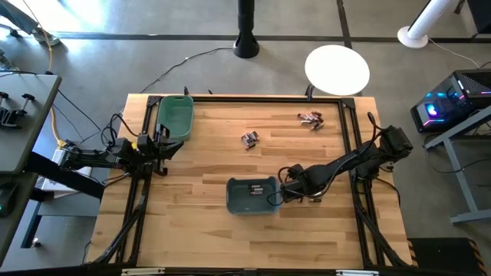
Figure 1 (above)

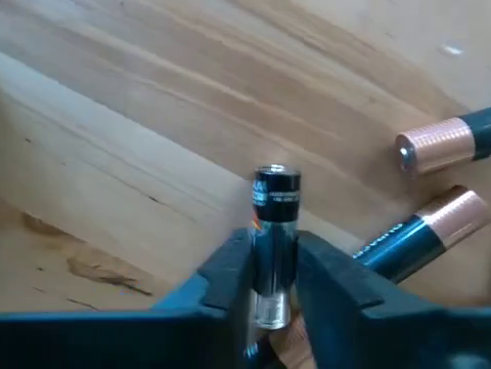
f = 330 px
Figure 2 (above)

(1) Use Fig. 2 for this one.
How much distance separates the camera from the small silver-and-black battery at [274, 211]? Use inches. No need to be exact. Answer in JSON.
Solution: {"result_in": 4}
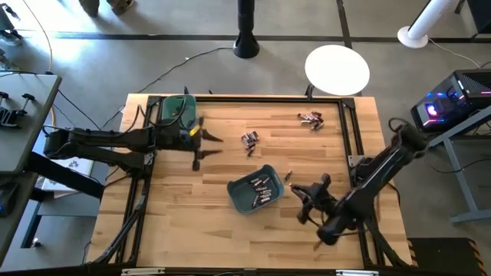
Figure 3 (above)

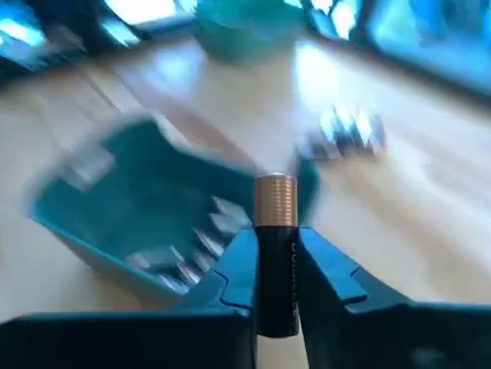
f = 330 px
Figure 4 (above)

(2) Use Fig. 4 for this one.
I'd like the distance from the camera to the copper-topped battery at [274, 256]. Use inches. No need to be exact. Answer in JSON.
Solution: {"result_in": 4}
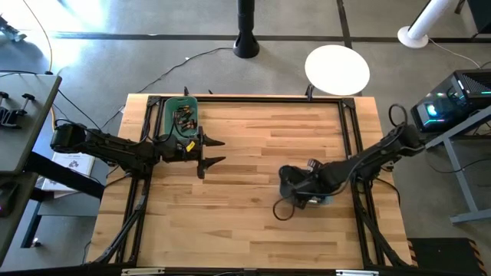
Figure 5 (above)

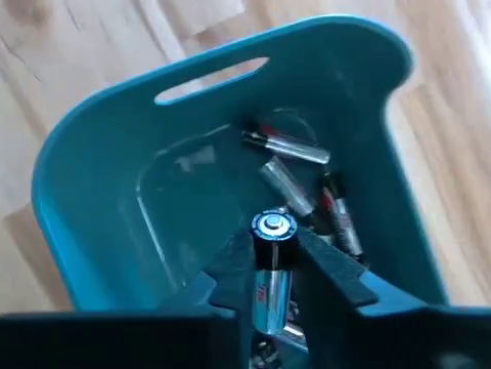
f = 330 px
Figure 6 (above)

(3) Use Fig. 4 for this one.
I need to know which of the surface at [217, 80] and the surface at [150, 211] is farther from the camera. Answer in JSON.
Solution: {"result": "surface at [217, 80]"}
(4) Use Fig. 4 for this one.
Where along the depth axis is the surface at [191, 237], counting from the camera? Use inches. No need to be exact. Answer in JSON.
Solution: {"result_in": 12}
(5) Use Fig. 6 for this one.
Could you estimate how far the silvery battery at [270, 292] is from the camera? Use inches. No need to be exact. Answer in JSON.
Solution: {"result_in": 4}
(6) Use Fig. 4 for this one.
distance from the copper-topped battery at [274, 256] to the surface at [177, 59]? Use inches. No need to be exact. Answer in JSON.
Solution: {"result_in": 22}
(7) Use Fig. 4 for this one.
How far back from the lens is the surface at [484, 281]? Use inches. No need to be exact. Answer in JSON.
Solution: {"result_in": 11}
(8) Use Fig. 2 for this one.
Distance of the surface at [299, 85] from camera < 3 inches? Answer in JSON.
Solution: {"result": false}
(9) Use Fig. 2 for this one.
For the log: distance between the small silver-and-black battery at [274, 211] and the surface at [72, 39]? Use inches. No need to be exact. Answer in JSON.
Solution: {"result_in": 3}
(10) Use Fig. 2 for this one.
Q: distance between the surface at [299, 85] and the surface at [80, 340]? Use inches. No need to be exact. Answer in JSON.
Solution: {"result_in": 3}
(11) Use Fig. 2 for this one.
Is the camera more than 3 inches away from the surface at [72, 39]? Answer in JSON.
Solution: {"result": true}
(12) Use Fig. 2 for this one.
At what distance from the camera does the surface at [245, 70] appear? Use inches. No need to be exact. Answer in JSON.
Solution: {"result_in": 4}
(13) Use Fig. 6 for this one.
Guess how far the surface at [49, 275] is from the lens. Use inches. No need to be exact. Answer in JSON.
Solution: {"result_in": 7}
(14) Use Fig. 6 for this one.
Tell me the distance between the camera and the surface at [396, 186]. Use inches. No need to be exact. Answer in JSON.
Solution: {"result_in": 6}
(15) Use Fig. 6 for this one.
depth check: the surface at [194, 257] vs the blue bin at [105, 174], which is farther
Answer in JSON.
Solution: {"result": "surface at [194, 257]"}
